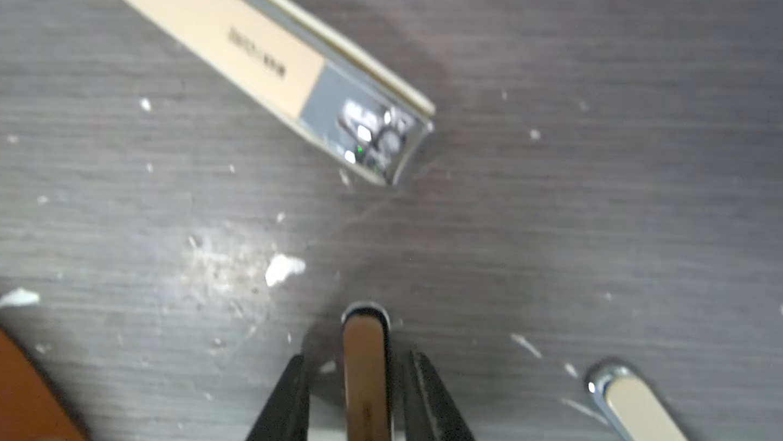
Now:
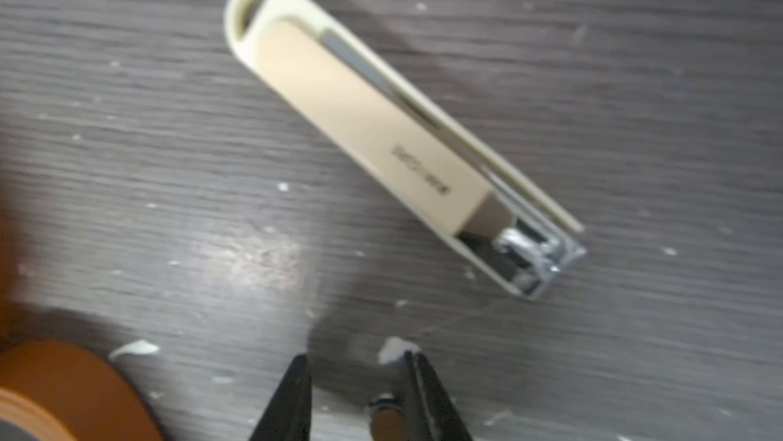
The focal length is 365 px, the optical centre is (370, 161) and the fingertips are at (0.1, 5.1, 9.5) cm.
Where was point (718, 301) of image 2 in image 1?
[586, 181]
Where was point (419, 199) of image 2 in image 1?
[261, 85]
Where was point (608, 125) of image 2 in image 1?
[458, 6]
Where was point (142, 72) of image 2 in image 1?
out of view
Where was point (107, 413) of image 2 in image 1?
out of view
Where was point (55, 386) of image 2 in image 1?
out of view
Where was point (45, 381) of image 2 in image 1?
out of view
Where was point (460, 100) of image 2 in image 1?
out of view
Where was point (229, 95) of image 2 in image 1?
[78, 10]
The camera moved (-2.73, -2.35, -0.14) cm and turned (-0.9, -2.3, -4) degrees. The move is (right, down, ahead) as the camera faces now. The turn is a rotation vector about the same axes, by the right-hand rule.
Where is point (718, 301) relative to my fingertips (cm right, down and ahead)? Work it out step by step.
Match in image 1: (586, 181)
Lens distortion: small
Without the rotation = (586, 181) rotated by (0.9, 2.3, 4) degrees = (604, 192)
Disparity in x = 604 - 718 = -114 px
Pixels from centre = 604 - 370 = 234 px
Depth = (focal length * move right - pixels from centre * move ahead) / disparity = (365 * (-2.73) - 234 * (-0.14)) / (-114) = (-996.45 - (-32.76)) / (-114) = -963.69 / (-114) = 8.5 cm
Right of the camera: about 8.1 cm
Down from the camera: about 3.0 cm
From the fingertips = (right, down, depth) - fingertips = (8.1, 3.0, 8.5) - (0.1, 5.1, 9.5) = (8.0, -2.1, -1.0) cm
Between the fingers? no
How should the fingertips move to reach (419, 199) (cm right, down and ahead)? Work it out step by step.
Match in image 1: (261, 85)
Lens distortion: small
Without the rotation = (261, 85) rotated by (0.9, 2.3, 4) degrees = (282, 73)
Disparity in x = 282 - 419 = -137 px
Pixels from centre = 282 - 370 = -88 px
Depth = (focal length * move right - pixels from centre * move ahead) / disparity = (365 * (-2.73) - (-88) * (-0.14)) / (-137) = (-996.45 - 12.32) / (-137) = -1008.77 / (-137) = 7.4 cm
Right of the camera = (x - centre x) * depth / focal length = (419 - 370) * 7.4 / 365 = 1.0 cm
Down from the camera = (y - centre y) * depth / focal length = (199 - 161) * 7.4 / 365 = 0.8 cm
From the fingertips = (right, down, depth) - fingertips = (1.0, 0.8, 7.4) - (0.1, 5.1, 9.5) = (0.9, -4.3, -2.1) cm
Between the fingers? no
